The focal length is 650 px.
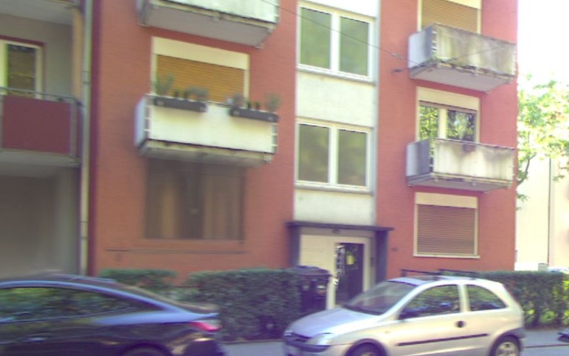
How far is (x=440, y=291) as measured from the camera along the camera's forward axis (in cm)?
943

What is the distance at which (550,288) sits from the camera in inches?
606

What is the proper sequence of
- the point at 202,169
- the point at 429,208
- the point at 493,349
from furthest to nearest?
the point at 429,208 → the point at 202,169 → the point at 493,349

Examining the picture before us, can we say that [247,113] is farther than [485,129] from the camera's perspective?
No

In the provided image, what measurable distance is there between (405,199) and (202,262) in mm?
5443

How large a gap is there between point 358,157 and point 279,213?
3.03 m

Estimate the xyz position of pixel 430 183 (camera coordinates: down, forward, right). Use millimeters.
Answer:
(108, 17280, 3909)

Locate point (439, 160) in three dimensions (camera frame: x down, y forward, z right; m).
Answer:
(-0.46, 15.96, 3.83)

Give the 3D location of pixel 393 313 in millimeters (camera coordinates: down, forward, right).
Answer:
(1791, 8772, 1485)

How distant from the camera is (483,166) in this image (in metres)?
16.4

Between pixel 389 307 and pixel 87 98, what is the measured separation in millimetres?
8559

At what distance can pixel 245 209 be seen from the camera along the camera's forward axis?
15.5 m

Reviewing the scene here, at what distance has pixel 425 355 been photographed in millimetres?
8978

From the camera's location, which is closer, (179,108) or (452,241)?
(179,108)

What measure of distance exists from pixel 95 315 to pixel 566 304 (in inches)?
553

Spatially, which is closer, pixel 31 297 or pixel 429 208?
pixel 31 297

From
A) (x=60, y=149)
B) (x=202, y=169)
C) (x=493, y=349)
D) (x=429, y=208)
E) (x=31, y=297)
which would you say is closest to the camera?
(x=31, y=297)

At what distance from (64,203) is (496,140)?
36.7ft

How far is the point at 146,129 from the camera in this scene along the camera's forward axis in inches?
540

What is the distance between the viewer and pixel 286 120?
1607 centimetres

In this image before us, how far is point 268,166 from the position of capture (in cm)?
1578

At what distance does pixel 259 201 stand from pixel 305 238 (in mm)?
1524

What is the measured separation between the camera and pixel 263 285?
12349 millimetres
